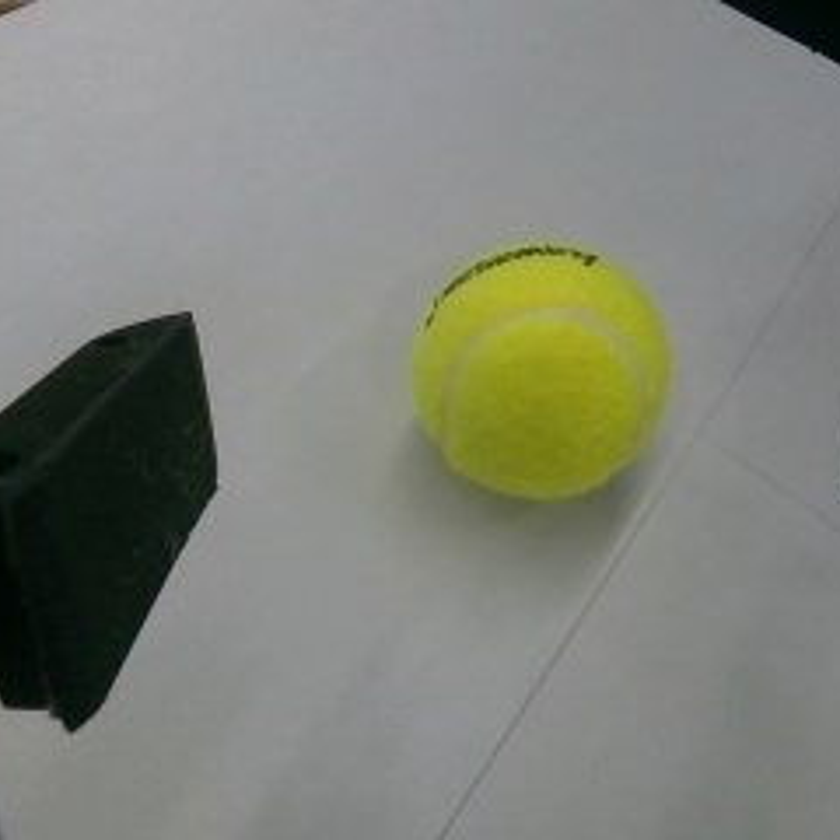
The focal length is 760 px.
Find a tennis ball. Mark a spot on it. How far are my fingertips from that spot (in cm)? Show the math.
Where the fingertips would meet: pixel (515, 386), depth ~ 10.8 cm
Tennis ball: pixel (540, 369), depth ~ 17.0 cm
Ahead = object depth - fingertip depth = 17.0 - 10.8 = 6.2 cm
Right of the fingertips ~ 0.8 cm
Down from the fingertips ~ -0.7 cm
Straight-line distance = sqrt(ahead**2 + right**2 + down**2) = sqrt(6.2**2 + 0.8**2 + (-0.7)**2) = 6.3 cm
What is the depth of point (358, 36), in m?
0.324
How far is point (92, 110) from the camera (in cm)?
27.1
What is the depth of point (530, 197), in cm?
28.8
